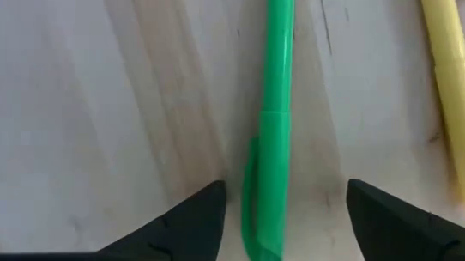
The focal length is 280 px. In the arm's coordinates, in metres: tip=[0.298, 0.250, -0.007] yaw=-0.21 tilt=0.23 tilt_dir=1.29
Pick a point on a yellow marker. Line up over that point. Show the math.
Yellow marker: at (464, 123)
Where the gripper would land: (293, 194)
Error right in the picture ≈ 0.062 m
Error up in the picture ≈ 0.029 m
Picture right, in the arm's axes = (cos(yaw), sin(yaw)) = (cos(-0.21), sin(-0.21)) = (0.978, -0.208)
Picture up, in the arm's axes = (-sin(yaw), cos(yaw)) = (0.208, 0.978)
Move = error right * picture right + error up * picture up = 0.062 * (0.978, -0.208) + 0.029 * (0.208, 0.978) = (0.067, 0.015) m
New position = tip + move = (0.298, 0.250) + (0.067, 0.015) = (0.365, 0.265) m
Distance to move = sqrt(0.067^2 + 0.015^2) = 0.069 m
Lined up before the move (within 0.02 m)? 0.069 >= 0.02, so no
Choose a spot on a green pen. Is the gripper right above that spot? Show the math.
Green pen: at (274, 130)
Where the gripper would land: (293, 194)
Error right in the picture ≈ -0.009 m
Error up in the picture ≈ 0.026 m
Picture right, in the arm's axes = (cos(yaw), sin(yaw)) = (cos(-0.21), sin(-0.21)) = (0.978, -0.208)
Picture up, in the arm's axes = (-sin(yaw), cos(yaw)) = (0.208, 0.978)
Move = error right * picture right + error up * picture up = -0.009 * (0.978, -0.208) + 0.026 * (0.208, 0.978) = (-0.003, 0.027) m
New position = tip + move = (0.298, 0.250) + (-0.003, 0.027) = (0.295, 0.277) m
Distance to move = sqrt((-0.003)^2 + 0.027^2) = 0.027 m
Lined up (within 0.02 m)? 0.027 >= 0.02, so no
